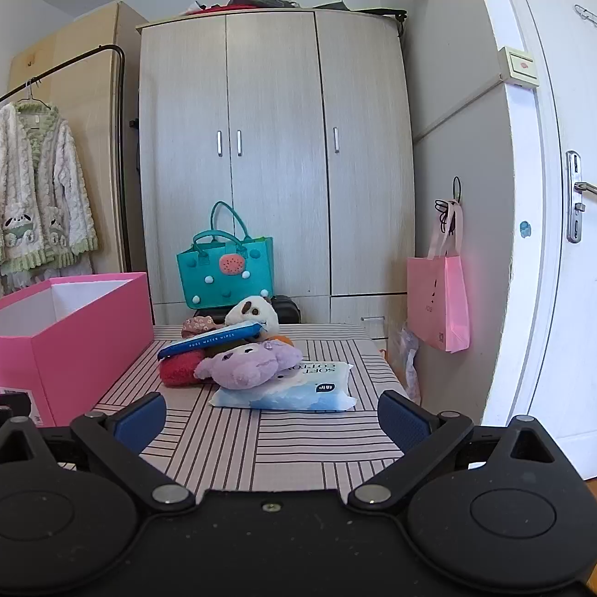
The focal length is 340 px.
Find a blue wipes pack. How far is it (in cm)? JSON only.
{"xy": [212, 344], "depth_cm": 37.9}
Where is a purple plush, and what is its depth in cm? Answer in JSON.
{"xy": [251, 364], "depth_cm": 31.5}
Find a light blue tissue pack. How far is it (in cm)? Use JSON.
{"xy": [292, 391], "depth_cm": 33.4}
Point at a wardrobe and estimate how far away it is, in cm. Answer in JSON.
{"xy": [274, 160], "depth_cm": 116.0}
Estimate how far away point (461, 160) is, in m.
0.818
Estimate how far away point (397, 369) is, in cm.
128.2
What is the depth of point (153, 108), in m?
1.085
